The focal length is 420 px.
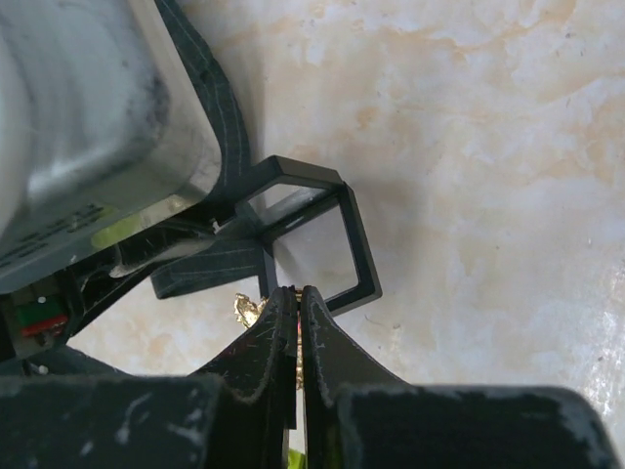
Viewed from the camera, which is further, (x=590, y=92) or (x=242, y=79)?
(x=242, y=79)

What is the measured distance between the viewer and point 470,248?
22.7 cm

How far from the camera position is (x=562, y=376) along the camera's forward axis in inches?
8.20

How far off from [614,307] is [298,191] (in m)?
0.166

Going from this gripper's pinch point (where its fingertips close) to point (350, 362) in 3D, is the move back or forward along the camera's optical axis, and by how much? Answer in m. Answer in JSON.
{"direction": "back", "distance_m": 0.066}

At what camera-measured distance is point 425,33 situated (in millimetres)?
241

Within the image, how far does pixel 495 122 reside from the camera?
0.225m

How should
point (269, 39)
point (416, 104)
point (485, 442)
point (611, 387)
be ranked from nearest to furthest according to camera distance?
point (485, 442)
point (611, 387)
point (416, 104)
point (269, 39)

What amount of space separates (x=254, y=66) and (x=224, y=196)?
13.5 centimetres

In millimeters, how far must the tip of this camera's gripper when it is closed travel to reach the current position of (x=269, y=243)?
122

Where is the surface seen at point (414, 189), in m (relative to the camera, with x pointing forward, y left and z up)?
(0.240, -0.058, 0.026)

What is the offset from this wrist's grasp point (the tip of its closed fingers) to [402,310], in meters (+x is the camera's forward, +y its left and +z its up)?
(0.091, -0.056, -0.021)

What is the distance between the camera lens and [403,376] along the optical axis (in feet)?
0.779

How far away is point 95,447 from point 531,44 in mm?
258

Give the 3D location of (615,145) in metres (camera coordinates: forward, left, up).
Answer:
(0.204, -0.147, 0.043)

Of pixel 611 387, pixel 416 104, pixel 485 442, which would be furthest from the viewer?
pixel 416 104

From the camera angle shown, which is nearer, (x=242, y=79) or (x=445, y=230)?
(x=445, y=230)

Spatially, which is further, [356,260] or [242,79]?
[242,79]

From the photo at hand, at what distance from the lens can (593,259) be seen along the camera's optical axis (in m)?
0.206

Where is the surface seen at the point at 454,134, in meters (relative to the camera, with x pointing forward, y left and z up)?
(0.233, -0.078, 0.055)

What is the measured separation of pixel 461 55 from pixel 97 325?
31.7 cm

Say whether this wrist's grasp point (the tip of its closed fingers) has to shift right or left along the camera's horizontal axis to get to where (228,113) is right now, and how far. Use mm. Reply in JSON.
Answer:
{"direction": "left", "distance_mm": 49}

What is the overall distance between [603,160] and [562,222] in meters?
0.035

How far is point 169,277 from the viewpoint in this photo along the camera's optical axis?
27.8 cm

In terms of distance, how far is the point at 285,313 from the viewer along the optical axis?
114mm

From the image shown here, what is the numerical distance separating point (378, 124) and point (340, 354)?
0.188 metres

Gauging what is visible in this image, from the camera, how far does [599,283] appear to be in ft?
0.670
